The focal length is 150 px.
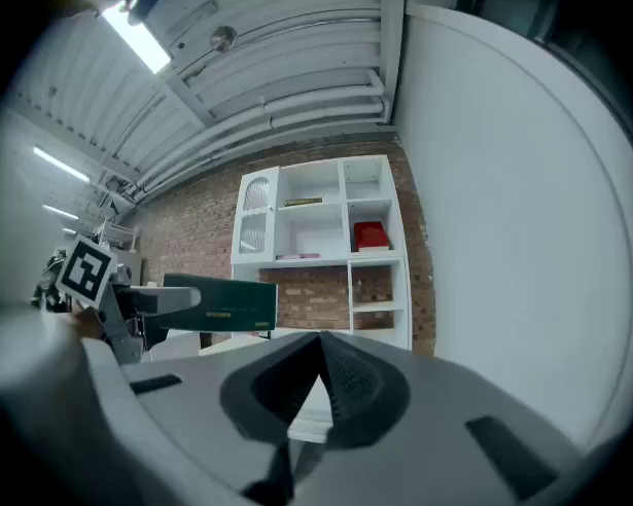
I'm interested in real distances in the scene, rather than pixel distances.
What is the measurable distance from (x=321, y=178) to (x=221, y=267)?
3.750ft

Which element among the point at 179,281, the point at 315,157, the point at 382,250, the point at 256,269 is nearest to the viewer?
the point at 179,281

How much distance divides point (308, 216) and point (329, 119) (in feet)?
3.36

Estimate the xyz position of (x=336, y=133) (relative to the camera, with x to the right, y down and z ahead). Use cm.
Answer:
(20.0, -122.4, 135.4)

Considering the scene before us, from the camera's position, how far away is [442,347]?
2.495ft

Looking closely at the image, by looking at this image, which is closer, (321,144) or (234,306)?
(234,306)

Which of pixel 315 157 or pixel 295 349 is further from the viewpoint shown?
pixel 315 157

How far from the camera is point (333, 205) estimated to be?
2.852 ft

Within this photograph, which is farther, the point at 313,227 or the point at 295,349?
the point at 313,227

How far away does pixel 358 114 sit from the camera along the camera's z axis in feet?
3.71

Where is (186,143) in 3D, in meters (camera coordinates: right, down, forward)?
(-1.381, -1.178, 1.163)

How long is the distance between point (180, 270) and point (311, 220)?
1.57 m

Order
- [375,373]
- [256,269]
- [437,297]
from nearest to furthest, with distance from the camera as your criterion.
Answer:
[375,373], [437,297], [256,269]

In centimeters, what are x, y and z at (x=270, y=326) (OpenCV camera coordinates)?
(-6.9, 10.9, 21.3)

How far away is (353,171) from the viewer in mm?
985

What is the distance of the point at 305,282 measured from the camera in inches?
43.72

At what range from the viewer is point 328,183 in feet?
3.67

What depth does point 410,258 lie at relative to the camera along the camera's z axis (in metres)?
1.00

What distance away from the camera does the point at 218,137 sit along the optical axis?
1.27 metres

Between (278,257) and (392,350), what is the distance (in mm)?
834

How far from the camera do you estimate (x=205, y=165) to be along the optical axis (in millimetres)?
1598

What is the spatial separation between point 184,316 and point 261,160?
1722mm

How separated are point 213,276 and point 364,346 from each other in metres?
1.56
